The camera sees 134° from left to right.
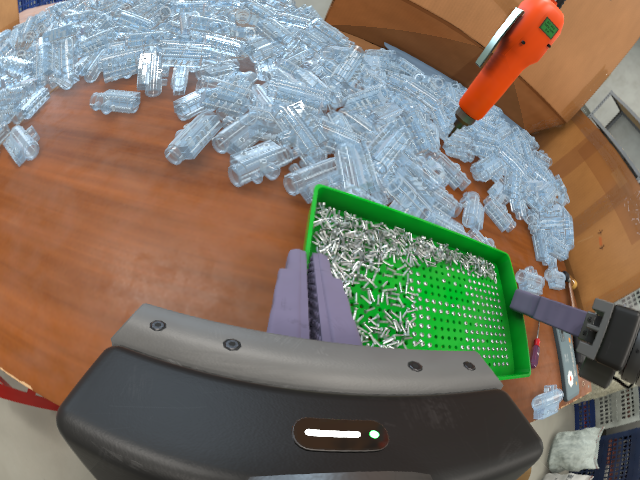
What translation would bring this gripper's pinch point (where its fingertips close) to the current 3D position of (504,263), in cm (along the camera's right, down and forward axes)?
(24.0, 1.1, 10.4)

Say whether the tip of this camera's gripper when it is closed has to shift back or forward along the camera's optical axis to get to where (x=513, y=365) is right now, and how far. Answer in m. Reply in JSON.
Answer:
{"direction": "forward", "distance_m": 0.042}

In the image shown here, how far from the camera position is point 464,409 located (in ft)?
0.171

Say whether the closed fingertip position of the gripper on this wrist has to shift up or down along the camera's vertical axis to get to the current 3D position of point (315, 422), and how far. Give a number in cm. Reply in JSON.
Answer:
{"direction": "down", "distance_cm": 1.6}

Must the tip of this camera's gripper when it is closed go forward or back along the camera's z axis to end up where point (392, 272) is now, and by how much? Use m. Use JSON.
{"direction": "forward", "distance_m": 0.047}

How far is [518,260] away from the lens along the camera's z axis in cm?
42.5

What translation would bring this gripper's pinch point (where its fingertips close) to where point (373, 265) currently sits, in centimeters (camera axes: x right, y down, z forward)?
(5.4, 0.2, 4.1)

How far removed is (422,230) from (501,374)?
17.7cm

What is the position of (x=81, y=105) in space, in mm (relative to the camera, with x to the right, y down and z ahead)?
(-367, -207, 272)

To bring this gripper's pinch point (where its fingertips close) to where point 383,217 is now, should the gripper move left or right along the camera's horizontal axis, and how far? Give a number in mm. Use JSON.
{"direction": "right", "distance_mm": 70}

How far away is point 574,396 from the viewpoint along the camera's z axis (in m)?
0.294

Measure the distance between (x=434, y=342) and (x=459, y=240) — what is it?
0.391ft

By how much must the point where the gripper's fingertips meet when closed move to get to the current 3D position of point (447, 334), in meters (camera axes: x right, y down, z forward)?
(0.125, 0.066, 0.035)

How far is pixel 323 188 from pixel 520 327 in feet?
0.862

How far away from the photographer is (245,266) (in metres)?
0.249

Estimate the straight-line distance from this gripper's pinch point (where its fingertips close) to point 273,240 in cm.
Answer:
9.9

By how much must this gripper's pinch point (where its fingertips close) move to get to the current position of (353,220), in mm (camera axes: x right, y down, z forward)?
(40, -36, 61)

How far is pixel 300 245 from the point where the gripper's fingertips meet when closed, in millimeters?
99

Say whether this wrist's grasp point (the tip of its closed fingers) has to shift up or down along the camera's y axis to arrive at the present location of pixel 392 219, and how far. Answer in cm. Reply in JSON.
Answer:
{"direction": "up", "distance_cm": 3.8}

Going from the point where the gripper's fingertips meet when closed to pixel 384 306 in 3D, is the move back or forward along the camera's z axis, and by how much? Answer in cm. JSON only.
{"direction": "forward", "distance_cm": 2.8}
